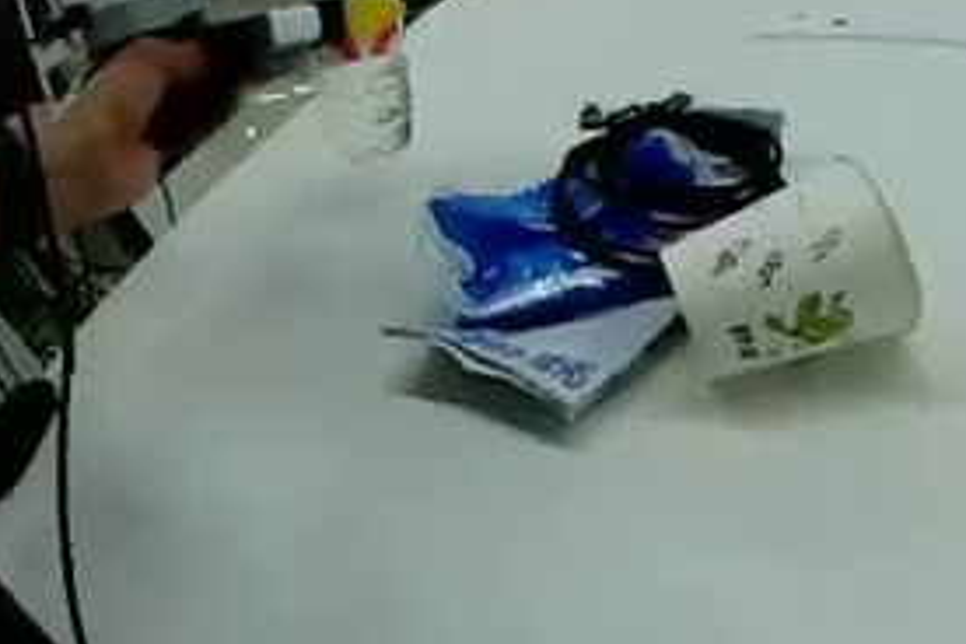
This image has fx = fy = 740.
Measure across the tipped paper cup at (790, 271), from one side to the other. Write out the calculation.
Real size ≈ 5.9 cm
Opposite edges: (766, 197), (819, 356)
Apparent size = √((819 − 766)² + (356 − 197)²) = 168 px
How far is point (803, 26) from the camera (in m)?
0.491
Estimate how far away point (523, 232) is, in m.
0.334
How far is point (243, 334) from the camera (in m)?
0.404
